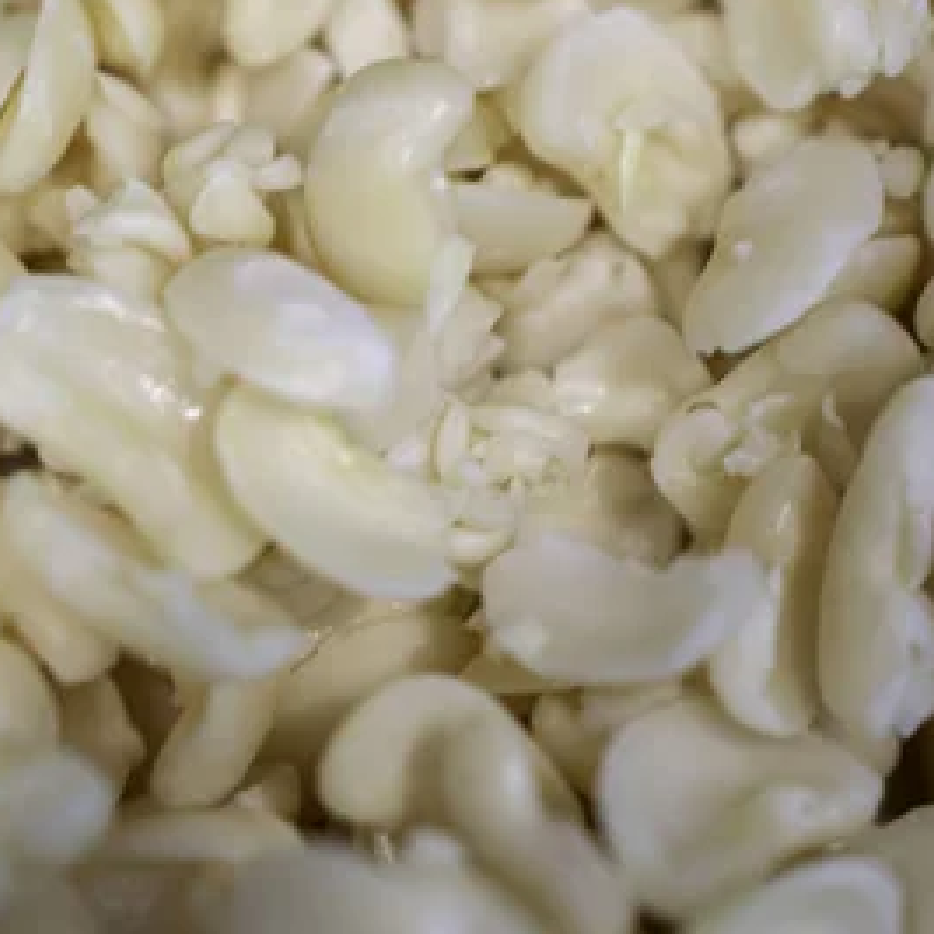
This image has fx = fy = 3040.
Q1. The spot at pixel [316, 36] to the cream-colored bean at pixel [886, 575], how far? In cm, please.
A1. ~4.1 centimeters

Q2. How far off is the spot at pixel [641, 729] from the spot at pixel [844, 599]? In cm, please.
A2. ~1.0 centimeters

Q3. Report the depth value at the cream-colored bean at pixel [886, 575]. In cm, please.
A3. ~12.9 centimeters

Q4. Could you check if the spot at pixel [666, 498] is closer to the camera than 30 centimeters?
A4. yes

